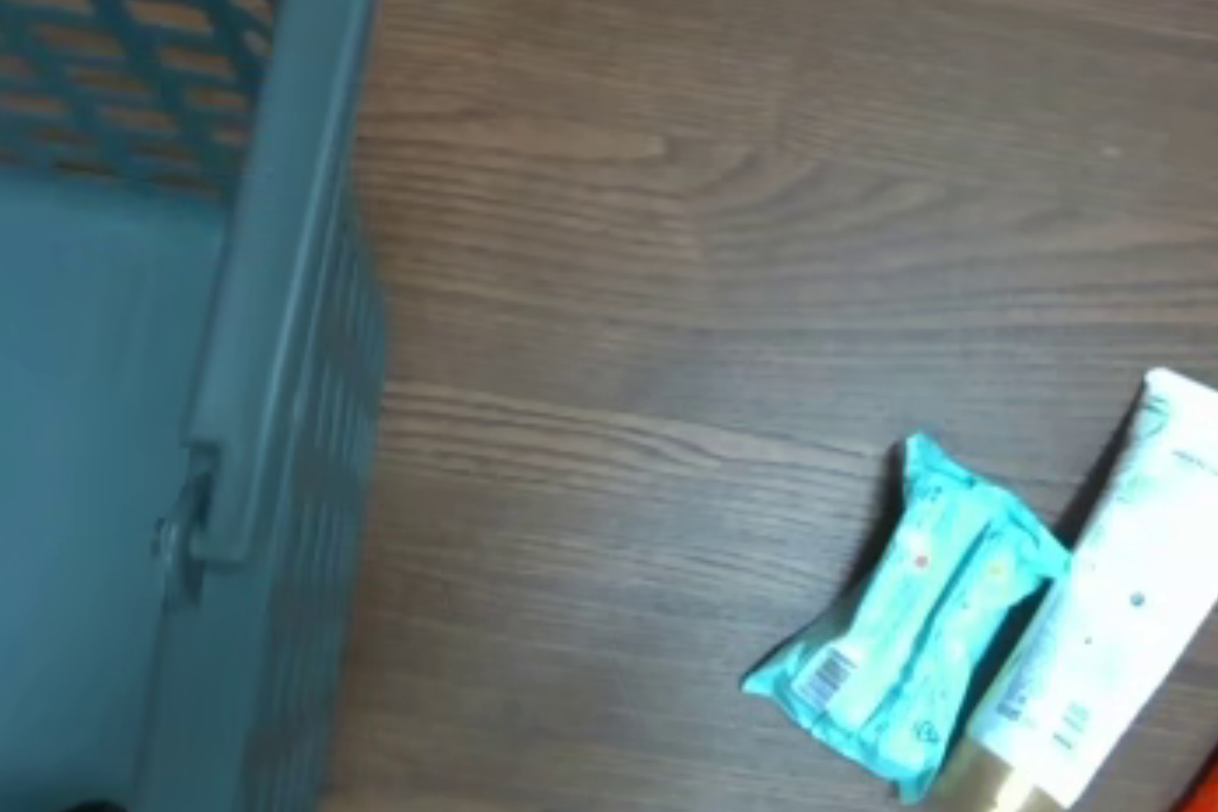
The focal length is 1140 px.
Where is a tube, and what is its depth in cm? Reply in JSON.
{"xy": [1216, 463], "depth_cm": 46.2}
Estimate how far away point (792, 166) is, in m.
0.497
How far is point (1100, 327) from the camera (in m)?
0.501
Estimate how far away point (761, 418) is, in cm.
48.1
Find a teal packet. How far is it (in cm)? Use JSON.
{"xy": [866, 677], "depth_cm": 44.3}
